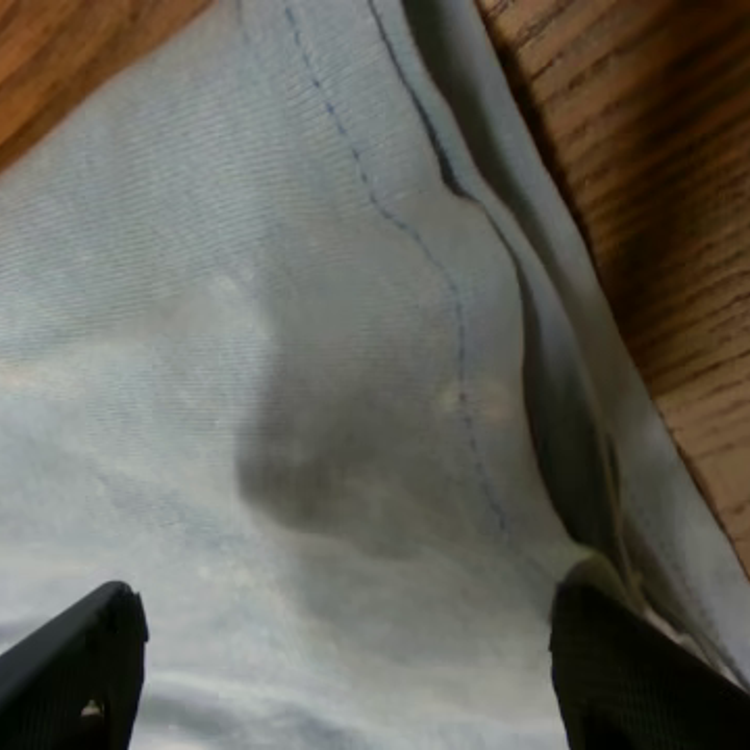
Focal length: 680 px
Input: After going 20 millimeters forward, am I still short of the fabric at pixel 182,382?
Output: Yes
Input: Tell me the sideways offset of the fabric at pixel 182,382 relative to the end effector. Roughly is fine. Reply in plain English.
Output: The side-to-side move that centers the gripper on the fabric at pixel 182,382 is 3 centimeters to the left.
